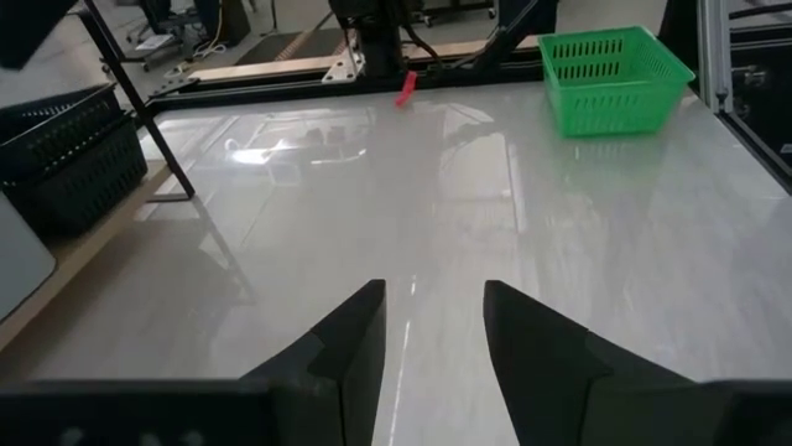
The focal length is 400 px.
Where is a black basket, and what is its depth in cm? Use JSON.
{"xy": [51, 125], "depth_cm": 28.6}
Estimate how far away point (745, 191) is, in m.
0.31
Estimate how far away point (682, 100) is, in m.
0.42
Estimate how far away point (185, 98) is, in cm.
61.7
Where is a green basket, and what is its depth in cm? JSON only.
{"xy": [614, 93], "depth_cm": 34.8}
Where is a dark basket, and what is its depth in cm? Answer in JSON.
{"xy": [62, 202], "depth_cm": 29.5}
